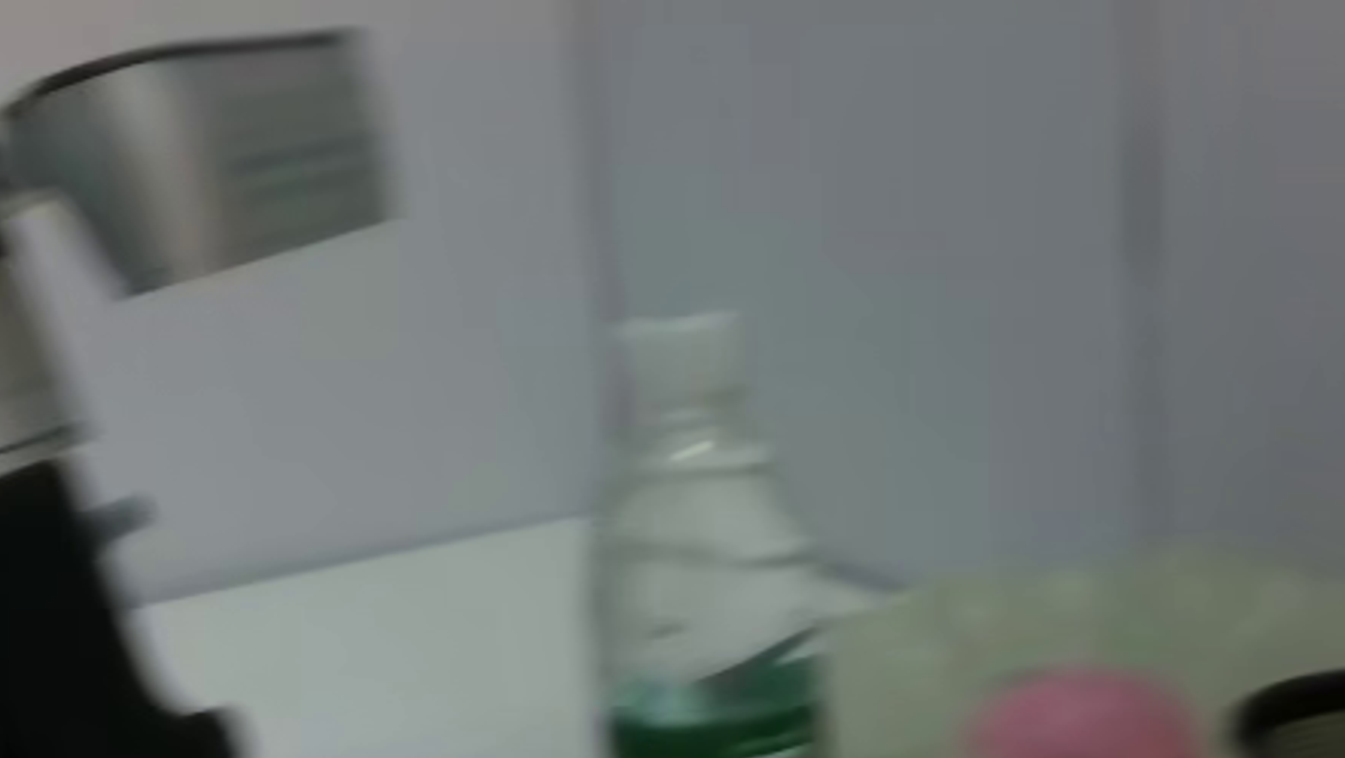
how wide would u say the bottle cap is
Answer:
1.1 inches
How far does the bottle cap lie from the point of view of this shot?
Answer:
17.2 inches
